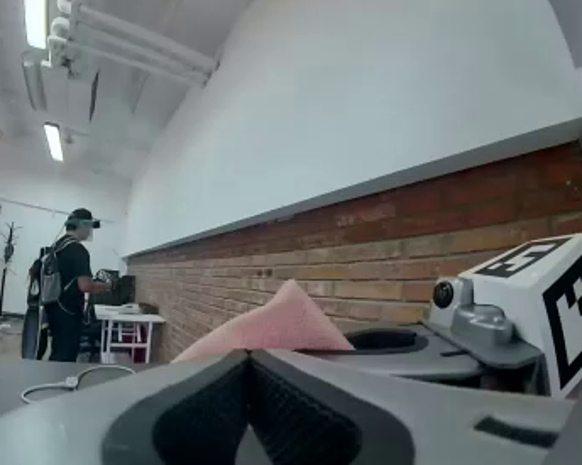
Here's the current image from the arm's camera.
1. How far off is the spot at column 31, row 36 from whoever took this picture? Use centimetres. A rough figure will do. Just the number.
107
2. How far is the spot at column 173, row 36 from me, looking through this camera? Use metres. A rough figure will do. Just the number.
1.87
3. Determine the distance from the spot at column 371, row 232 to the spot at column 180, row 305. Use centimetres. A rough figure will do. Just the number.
169
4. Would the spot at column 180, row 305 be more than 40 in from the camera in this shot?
Yes.
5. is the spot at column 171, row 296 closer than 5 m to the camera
Yes.
